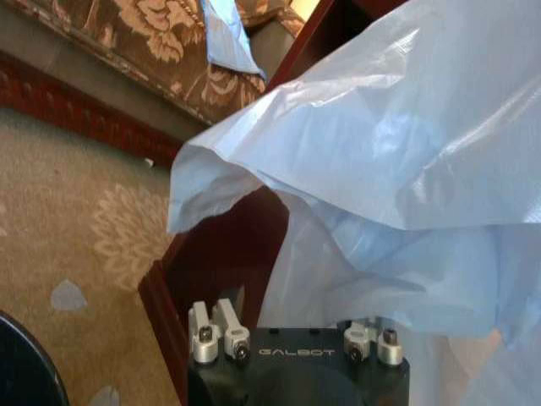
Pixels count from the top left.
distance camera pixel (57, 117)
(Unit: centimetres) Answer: 65.1 centimetres
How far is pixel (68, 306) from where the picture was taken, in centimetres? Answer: 51.5 centimetres
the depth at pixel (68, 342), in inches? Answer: 18.8 inches
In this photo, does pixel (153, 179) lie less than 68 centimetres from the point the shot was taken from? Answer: no
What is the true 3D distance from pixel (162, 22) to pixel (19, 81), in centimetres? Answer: 30.8 centimetres
